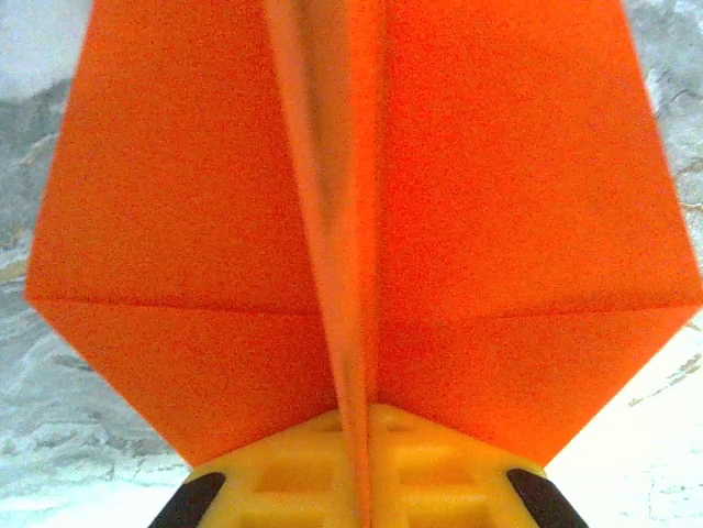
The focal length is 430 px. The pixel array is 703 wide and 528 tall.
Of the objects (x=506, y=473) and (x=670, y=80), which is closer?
(x=506, y=473)

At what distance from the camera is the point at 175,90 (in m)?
0.07

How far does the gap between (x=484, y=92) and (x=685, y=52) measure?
0.151 feet

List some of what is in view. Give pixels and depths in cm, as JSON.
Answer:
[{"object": "orange wings", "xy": [187, 208], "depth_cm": 6.8}]

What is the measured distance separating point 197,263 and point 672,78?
96mm

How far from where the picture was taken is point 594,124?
0.231 feet

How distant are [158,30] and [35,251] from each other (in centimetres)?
3.9

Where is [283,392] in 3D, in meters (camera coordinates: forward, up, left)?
(0.075, -0.022, 0.013)

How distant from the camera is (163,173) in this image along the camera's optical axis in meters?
0.07

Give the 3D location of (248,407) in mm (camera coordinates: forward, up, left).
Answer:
(76, -25, 19)

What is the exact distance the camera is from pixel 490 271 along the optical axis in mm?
70

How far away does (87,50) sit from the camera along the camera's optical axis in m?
0.06

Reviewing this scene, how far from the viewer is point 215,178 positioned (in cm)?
6.8

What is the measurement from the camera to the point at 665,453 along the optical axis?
12.0 centimetres

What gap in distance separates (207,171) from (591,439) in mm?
114

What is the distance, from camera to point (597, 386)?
0.244ft
